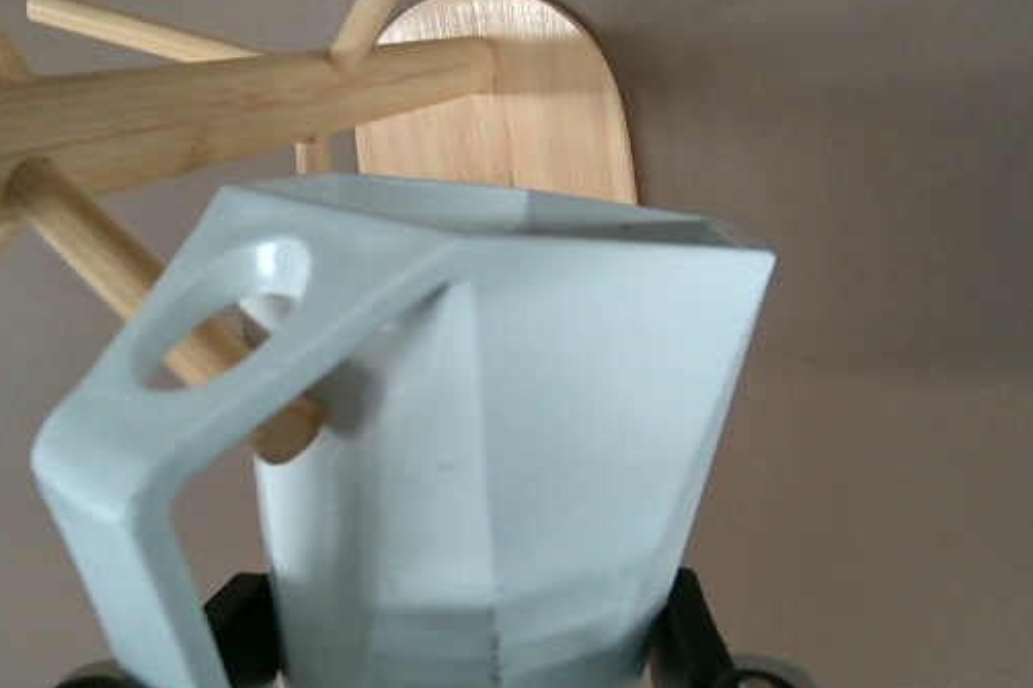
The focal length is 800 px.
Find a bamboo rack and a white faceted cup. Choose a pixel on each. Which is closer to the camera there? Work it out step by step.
Bamboo rack: pixel (113, 132), depth ~ 15.5 cm
White faceted cup: pixel (504, 442), depth ~ 10.3 cm
Compare the depths: 10.3 < 15.5
Closer: white faceted cup
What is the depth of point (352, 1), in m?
0.370
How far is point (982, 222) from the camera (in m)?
0.319
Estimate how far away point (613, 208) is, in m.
0.140
